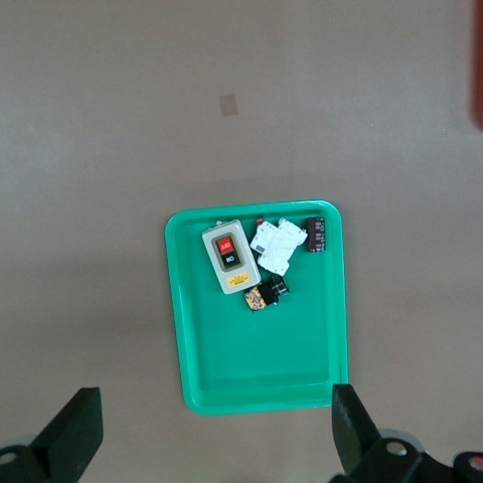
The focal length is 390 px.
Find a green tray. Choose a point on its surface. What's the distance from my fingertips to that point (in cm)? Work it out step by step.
Where the fingertips would meet: at (219, 393), depth ~ 16.4 cm
Green tray: at (275, 357), depth ~ 63.9 cm
Ahead = object depth - fingertip depth = 63.9 - 16.4 = 47.5 cm
Right of the fingertips ~ 6.2 cm
Down from the fingertips ~ 12.1 cm
Straight-line distance = sqrt(ahead**2 + right**2 + down**2) = sqrt(47.5**2 + 6.2**2 + 12.1**2) = 49.4 cm
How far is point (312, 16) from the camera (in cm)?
55.8
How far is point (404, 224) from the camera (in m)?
0.607
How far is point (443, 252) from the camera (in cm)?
61.4
